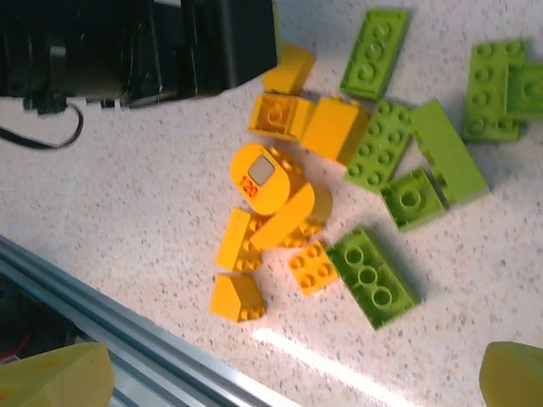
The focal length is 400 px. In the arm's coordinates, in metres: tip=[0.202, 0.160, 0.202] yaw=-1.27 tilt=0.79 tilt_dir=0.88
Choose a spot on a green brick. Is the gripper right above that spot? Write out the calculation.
Green brick: pixel (379, 289)
Spot straight below the gripper: (435, 311)
Gap right in the picture ≈ -0.030 m
Gap up in the picture ≈ 0.016 m
Picture right, in the arm's axes = (cos(yaw), sin(yaw)) = (cos(-1.27), sin(-1.27)) = (0.296, -0.955)
Picture up, in the arm's axes = (-sin(yaw), cos(yaw)) = (0.955, 0.296)
Move = gap right × picture right + gap up × picture up = -0.030 × (0.296, -0.955) + 0.016 × (0.955, 0.296) = (0.006, 0.033) m
Target = tip + move = (0.202, 0.160) + (0.006, 0.033) = (0.208, 0.193) m
Distance to move = √(0.006² + 0.033²) = 0.034 m
Lined up (within 0.02 m)? 0.034 ≥ 0.02, so no
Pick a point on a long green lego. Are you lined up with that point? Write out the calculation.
Long green lego: pixel (381, 37)
Spot straight below the gripper: (435, 311)
Gap right in the picture ≈ -0.021 m
Gap up in the picture ≈ 0.194 m
Picture right, in the arm's axes = (cos(yaw), sin(yaw)) = (cos(-1.27), sin(-1.27)) = (0.296, -0.955)
Picture up, in the arm's axes = (-sin(yaw), cos(yaw)) = (0.955, 0.296)
Move = gap right × picture right + gap up × picture up = -0.021 × (0.296, -0.955) + 0.194 × (0.955, 0.296) = (0.179, 0.077) m
Target = tip + move = (0.202, 0.160) + (0.179, 0.077) = (0.381, 0.237) m
Distance to move = √(0.179² + 0.077²) = 0.195 m
Lined up (within 0.02 m)? 0.195 ≥ 0.02, so no
